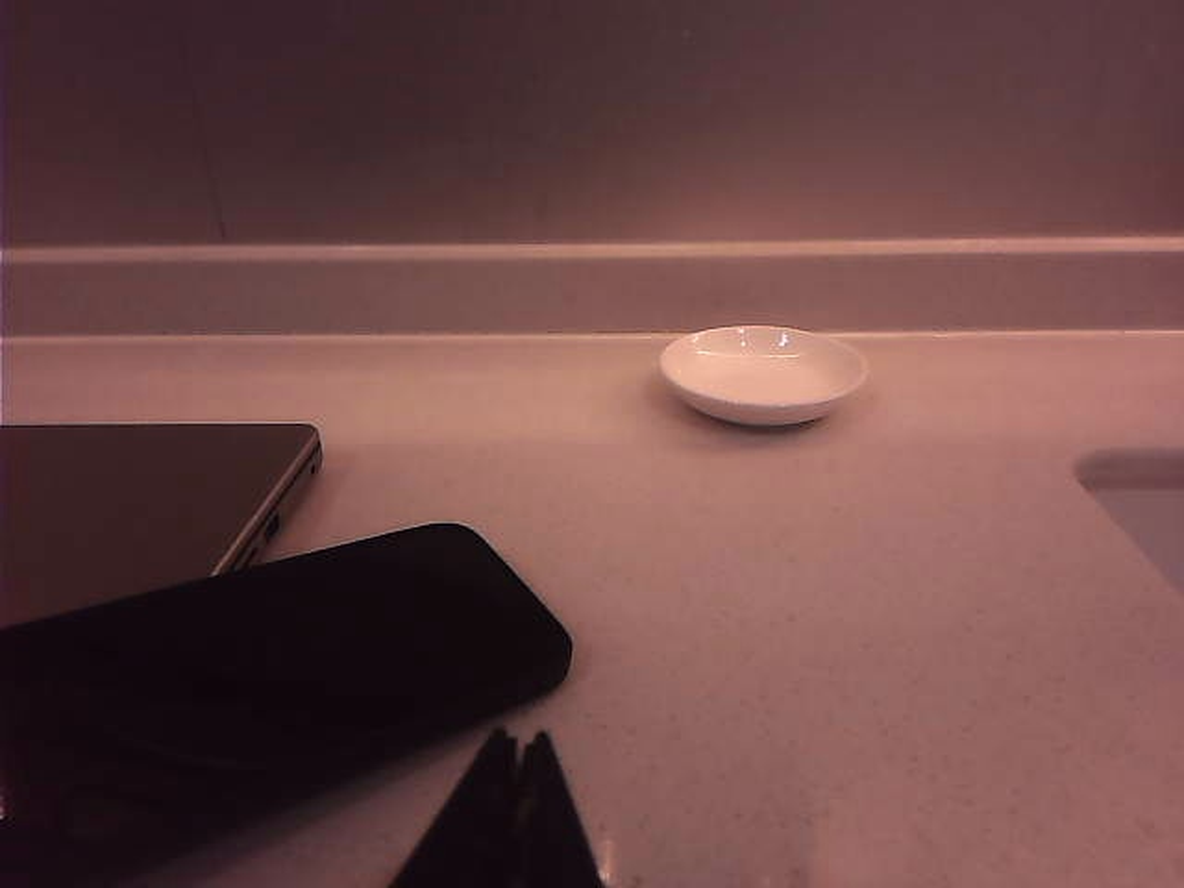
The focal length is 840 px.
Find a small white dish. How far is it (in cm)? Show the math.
Location: (742, 374)
Edges: (663, 375), (866, 375)
Size in the image = 866 − 663 = 203 px
True size ≈ 10.0 cm
Depth = focal length × true size ÷ size in the image = 840 × 10.0 ÷ 203 = 41.4 cm
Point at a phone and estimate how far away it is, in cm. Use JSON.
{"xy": [174, 711], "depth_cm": 22.1}
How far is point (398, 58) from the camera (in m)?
0.46
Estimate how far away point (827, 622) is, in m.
0.28
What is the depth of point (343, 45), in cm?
45.8
